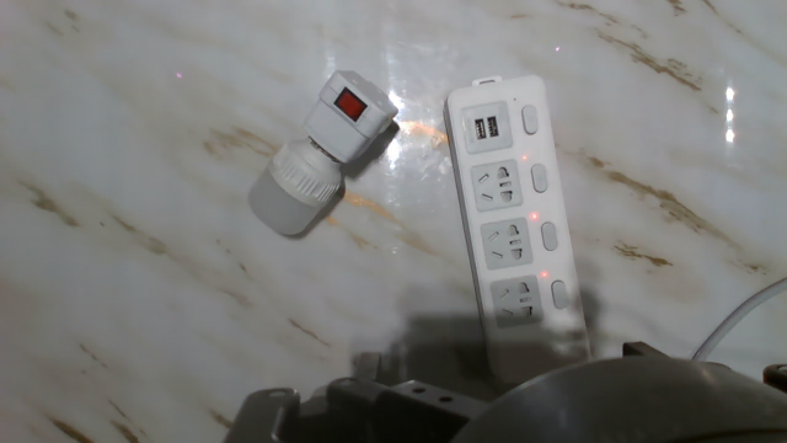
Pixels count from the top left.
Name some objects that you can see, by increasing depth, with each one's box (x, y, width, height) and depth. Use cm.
1. white plug socket adapter: [305, 71, 93, 91], 35.3 cm
2. white power strip: [445, 75, 144, 308], 39.5 cm

